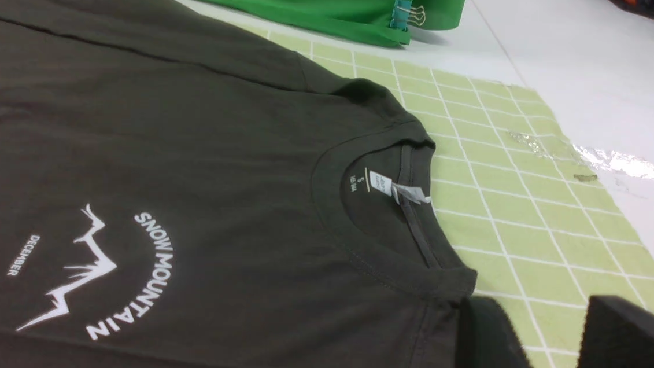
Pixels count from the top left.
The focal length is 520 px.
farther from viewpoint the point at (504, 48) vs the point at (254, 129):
point at (504, 48)
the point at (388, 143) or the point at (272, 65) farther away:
point at (272, 65)
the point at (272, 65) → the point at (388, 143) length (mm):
152
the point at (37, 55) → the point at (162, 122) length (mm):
132
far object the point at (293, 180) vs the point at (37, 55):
point at (37, 55)
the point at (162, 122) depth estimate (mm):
408
